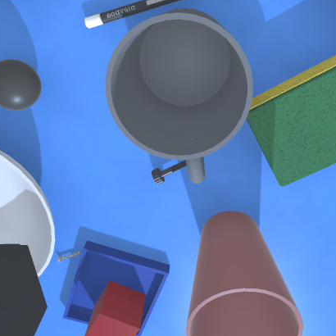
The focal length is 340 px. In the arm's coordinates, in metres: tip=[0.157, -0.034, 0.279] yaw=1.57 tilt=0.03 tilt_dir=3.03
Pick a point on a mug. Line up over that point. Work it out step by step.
Mug: pixel (179, 87)
Where the gripper would land: (198, 87)
Gap right in the image ≈ -0.016 m
Gap up in the image ≈ 0.001 m
Image right, in the arm's axes = (cos(yaw), sin(yaw)) = (cos(1.57), sin(1.57)) = (0.001, 1.000)
Image up, in the arm's axes = (-sin(yaw), cos(yaw)) = (-1.000, 0.001)
Move = gap right × image right + gap up × image up = -0.016 × (0.001, 1.000) + 0.001 × (-1.000, 0.001) = (-0.001, -0.016) m
New position = tip + move = (0.157, -0.034) + (-0.001, -0.016) = (0.156, -0.050) m
Distance to move = √((-0.001)² + (-0.016)²) = 0.016 m
Lined up before moving (within 0.02 m)? 0.016 < 0.02, so yes
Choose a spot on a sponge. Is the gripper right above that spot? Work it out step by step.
Sponge: pixel (331, 111)
Where the gripper would land: (198, 87)
Gap right in the image ≈ 0.103 m
Gap up in the image ≈ -0.015 m
Image right, in the arm's axes = (cos(yaw), sin(yaw)) = (cos(1.57), sin(1.57)) = (0.001, 1.000)
Image up, in the arm's axes = (-sin(yaw), cos(yaw)) = (-1.000, 0.001)
Move = gap right × image right + gap up × image up = 0.103 × (0.001, 1.000) + (-0.015) × (-1.000, 0.001) = (0.015, 0.103) m
New position = tip + move = (0.157, -0.034) + (0.015, 0.103) = (0.172, 0.069) m
Distance to move = √(0.015² + 0.103²) = 0.104 m
Lined up (within 0.02 m)? 0.104 ≥ 0.02, so no
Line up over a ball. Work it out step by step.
Ball: pixel (13, 84)
Where the gripper would land: (198, 87)
Gap right in the image ≈ -0.137 m
Gap up in the image ≈ 0.014 m
Image right, in the arm's axes = (cos(yaw), sin(yaw)) = (cos(1.57), sin(1.57)) = (0.001, 1.000)
Image up, in the arm's axes = (-sin(yaw), cos(yaw)) = (-1.000, 0.001)
Move = gap right × image right + gap up × image up = -0.137 × (0.001, 1.000) + 0.014 × (-1.000, 0.001) = (-0.014, -0.137) m
New position = tip + move = (0.157, -0.034) + (-0.014, -0.137) = (0.143, -0.171) m
Distance to move = √((-0.014)² + (-0.137)²) = 0.138 m
Lined up before moving (within 0.02 m)? 0.138 ≥ 0.02, so no
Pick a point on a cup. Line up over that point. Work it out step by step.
Cup: pixel (239, 313)
Where the gripper would land: (198, 87)
Gap right in the image ≈ 0.033 m
Gap up in the image ≈ -0.190 m
Image right, in the arm's axes = (cos(yaw), sin(yaw)) = (cos(1.57), sin(1.57)) = (0.001, 1.000)
Image up, in the arm's axes = (-sin(yaw), cos(yaw)) = (-1.000, 0.001)
Move = gap right × image right + gap up × image up = 0.033 × (0.001, 1.000) + (-0.190) × (-1.000, 0.001) = (0.190, 0.033) m
New position = tip + move = (0.157, -0.034) + (0.190, 0.033) = (0.347, -0.001) m
Distance to move = √(0.190² + 0.033²) = 0.193 m
Lined up before moving (within 0.02 m)? 0.193 ≥ 0.02, so no
